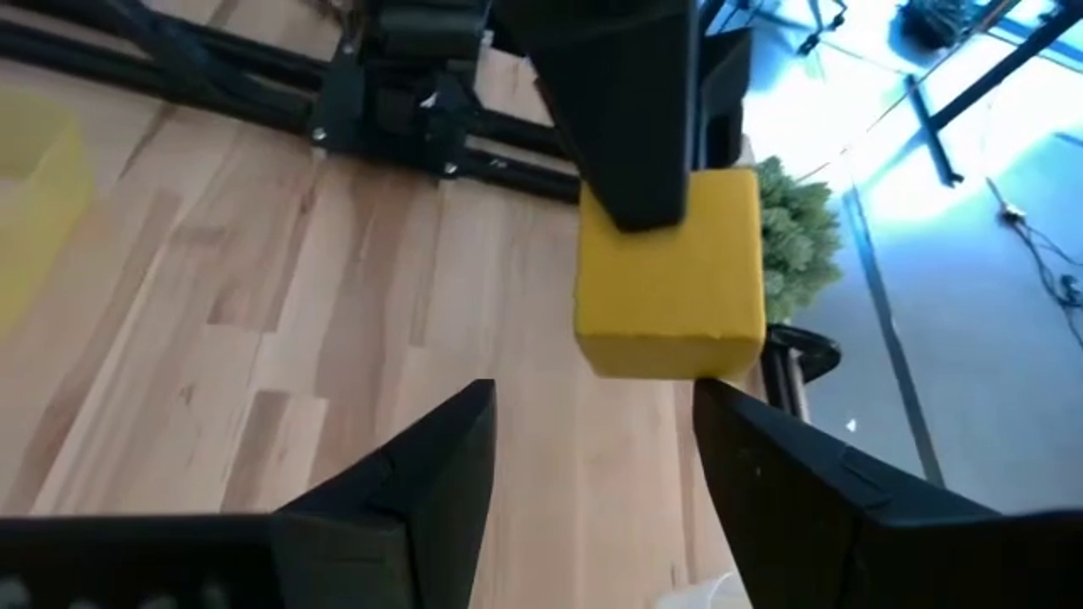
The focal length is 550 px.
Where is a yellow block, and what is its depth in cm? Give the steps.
Location: (670, 322)
Edge pixels: (579, 274), (760, 274)
Span in the image = 760 - 579 = 181 px
Actual span ≈ 3.2 cm
Depth = focal length · actual span / span in the image = 550 · 3.2 / 181 = 9.7 cm
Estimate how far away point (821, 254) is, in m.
0.43
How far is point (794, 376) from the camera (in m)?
0.50
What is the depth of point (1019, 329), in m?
2.21
